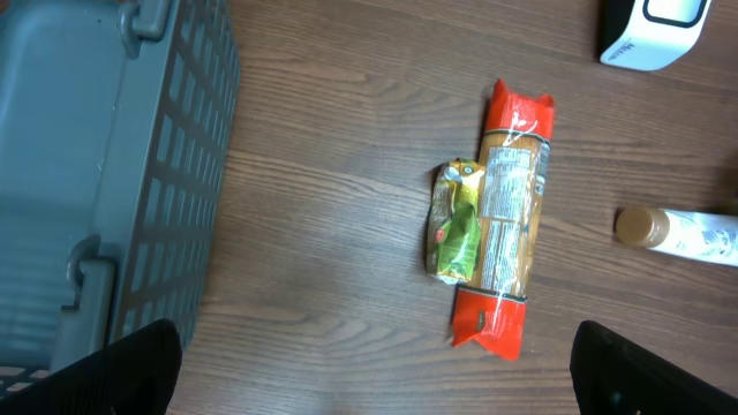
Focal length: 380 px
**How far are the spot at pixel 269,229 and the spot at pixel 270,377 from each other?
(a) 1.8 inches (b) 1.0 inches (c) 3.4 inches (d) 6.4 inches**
d

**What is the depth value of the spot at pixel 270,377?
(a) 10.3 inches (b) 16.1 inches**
b

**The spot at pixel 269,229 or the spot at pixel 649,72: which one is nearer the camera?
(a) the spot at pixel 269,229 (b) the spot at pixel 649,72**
a

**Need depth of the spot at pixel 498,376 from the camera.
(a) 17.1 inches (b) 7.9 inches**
a

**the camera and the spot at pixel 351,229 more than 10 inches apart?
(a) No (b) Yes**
b

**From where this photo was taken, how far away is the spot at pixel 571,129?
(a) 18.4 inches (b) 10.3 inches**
a

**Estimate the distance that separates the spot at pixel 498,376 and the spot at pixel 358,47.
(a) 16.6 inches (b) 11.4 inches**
a

